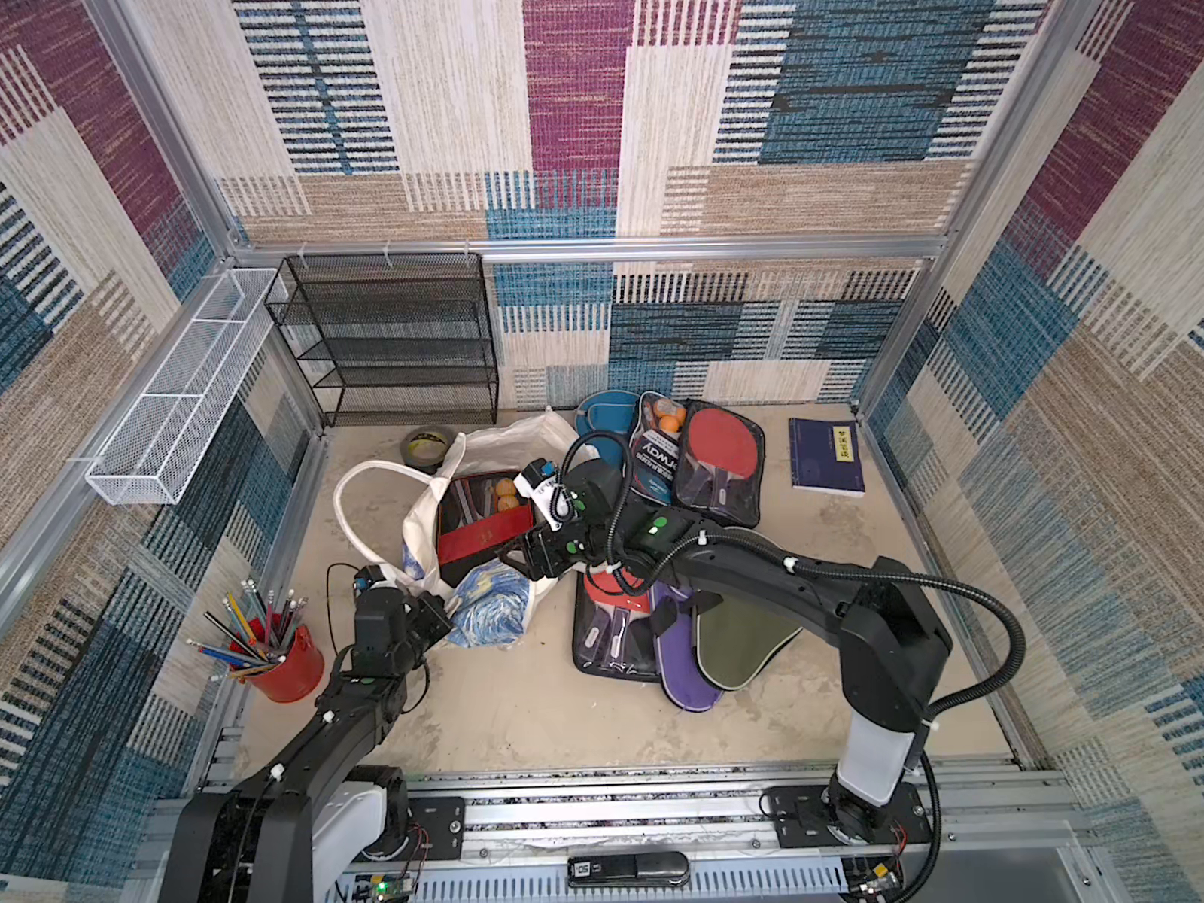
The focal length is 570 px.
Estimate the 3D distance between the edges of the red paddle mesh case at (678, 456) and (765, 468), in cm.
17.4
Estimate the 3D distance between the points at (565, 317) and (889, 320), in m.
0.626
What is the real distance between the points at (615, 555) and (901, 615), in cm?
27.9
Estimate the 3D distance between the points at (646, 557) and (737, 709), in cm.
38.6
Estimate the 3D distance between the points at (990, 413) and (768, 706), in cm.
57.4
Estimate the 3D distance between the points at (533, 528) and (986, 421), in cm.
74.4
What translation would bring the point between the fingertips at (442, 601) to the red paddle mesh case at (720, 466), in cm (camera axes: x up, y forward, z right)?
21.5, 16.7, 48.5
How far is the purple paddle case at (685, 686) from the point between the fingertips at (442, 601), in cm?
39.3
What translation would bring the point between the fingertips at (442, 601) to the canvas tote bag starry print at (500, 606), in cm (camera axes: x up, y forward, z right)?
0.6, -5.9, 9.9
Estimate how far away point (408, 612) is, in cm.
80.2
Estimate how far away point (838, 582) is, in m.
0.506
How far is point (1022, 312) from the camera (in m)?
0.826
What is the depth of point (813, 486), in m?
1.082
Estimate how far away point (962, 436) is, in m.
0.964
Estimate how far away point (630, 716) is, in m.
0.844
